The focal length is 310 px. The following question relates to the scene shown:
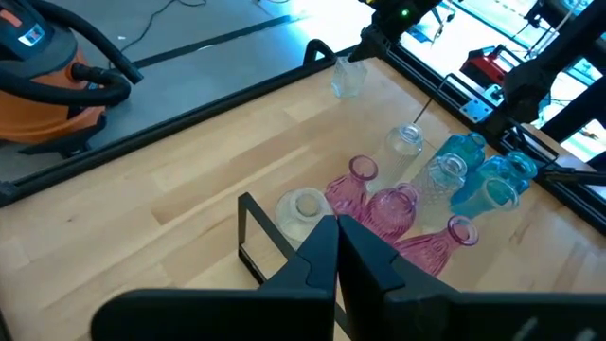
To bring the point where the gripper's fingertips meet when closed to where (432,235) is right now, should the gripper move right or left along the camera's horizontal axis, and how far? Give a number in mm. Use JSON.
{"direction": "right", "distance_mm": 137}

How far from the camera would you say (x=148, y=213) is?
454 mm

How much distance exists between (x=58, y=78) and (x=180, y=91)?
0.627 m

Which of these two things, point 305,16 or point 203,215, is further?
point 305,16

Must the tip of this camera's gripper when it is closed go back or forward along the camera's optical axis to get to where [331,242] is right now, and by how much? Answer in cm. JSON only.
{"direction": "back", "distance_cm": 2.8}

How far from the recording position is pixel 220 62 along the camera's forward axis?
6.243ft

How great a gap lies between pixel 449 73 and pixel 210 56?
1.561 m

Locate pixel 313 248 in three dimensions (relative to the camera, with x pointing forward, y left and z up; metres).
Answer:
(0.077, -0.002, -0.019)

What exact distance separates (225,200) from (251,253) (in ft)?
0.386

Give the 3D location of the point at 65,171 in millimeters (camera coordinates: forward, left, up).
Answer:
(454, 359, 3)

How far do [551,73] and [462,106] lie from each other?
180 mm

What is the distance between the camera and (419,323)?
4.5 centimetres

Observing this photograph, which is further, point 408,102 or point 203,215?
point 408,102

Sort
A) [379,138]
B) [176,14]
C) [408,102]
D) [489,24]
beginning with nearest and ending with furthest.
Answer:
[379,138], [408,102], [176,14], [489,24]

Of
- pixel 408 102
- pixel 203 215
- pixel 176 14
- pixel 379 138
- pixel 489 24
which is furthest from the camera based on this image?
pixel 489 24

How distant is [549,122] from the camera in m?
0.874

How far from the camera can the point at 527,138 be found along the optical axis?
2.287 ft

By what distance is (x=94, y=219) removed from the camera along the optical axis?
1.423 ft

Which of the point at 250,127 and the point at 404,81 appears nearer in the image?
the point at 250,127

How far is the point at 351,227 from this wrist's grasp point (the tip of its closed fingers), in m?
0.017

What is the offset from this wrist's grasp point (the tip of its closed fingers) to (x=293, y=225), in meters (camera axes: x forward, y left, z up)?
(0.253, 0.025, -0.042)

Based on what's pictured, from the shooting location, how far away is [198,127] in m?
0.561

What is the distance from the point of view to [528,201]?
2.028 ft

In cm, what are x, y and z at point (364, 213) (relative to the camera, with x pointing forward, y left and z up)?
(40.9, -7.8, -5.3)

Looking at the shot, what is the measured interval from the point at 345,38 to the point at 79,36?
168.1 cm

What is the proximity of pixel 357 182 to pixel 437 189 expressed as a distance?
104 millimetres

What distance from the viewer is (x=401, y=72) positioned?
779mm
